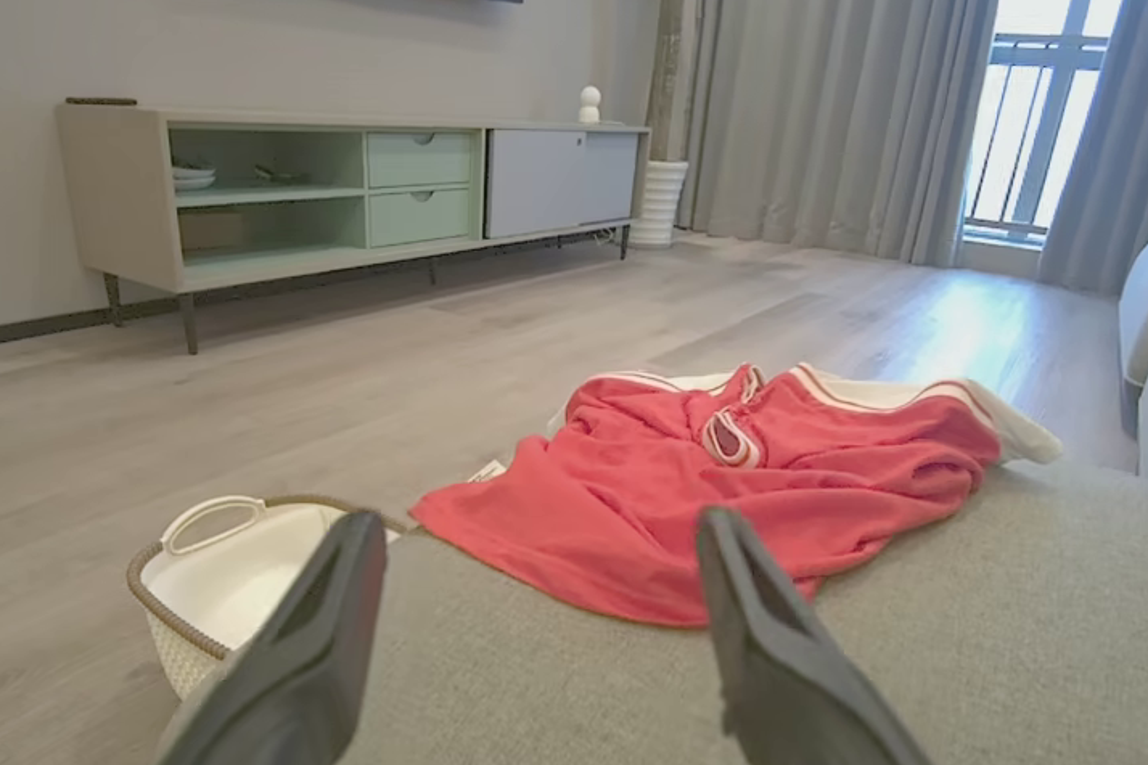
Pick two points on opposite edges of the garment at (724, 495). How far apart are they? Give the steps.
True size: about 29.2 cm
Opposite edges: (415, 516), (982, 478)
Size in the image = sqrt((982 - 415)^2 + (516 - 478)^2) = 568 px
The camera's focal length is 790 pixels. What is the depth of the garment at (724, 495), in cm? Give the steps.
Depth = focal length * true size / size in the image = 790 * 29.2 / 568 = 40.6 cm
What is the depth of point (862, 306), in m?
2.659
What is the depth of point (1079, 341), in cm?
240.3
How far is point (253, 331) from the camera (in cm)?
195.6
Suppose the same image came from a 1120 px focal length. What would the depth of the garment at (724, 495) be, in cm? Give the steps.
Depth = focal length * true size / size in the image = 1120 * 29.2 / 568 = 57.6 cm
